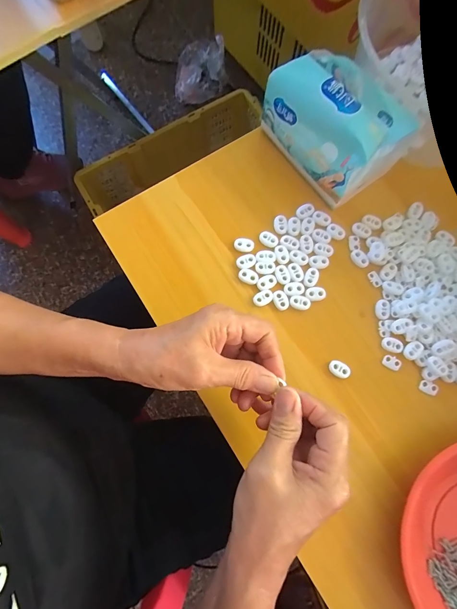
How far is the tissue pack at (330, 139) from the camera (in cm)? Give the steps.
Endpoints: (285, 63), (382, 174)
Physical span ~ 16.1 cm
Span in the image = sqrt((382 - 285)**2 + (174 - 63)**2) = 147 px
Focal length ~ 290 px
Depth = focal length * physical span / span in the image = 290 * 16.1 / 147 = 31.8 cm
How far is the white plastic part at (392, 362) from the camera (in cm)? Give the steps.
Endpoints: (383, 357), (400, 367)
Physical span ~ 2.2 cm
Span in the image = sqrt((400 - 383)**2 + (367 - 357)**2) = 20 px
Depth = focal length * physical span / span in the image = 290 * 2.2 / 20 = 31.9 cm
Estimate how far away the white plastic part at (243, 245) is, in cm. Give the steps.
Endpoints: (233, 245), (254, 245)
Physical span ~ 2.4 cm
Span in the image = 254 - 233 = 21 px
Depth = focal length * physical span / span in the image = 290 * 2.4 / 21 = 33.1 cm
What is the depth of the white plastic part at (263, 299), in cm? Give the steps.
Endpoints: (252, 298), (273, 298)
Physical span ~ 2.2 cm
Span in the image = 273 - 252 = 21 px
Depth = focal length * physical span / span in the image = 290 * 2.2 / 21 = 30.4 cm
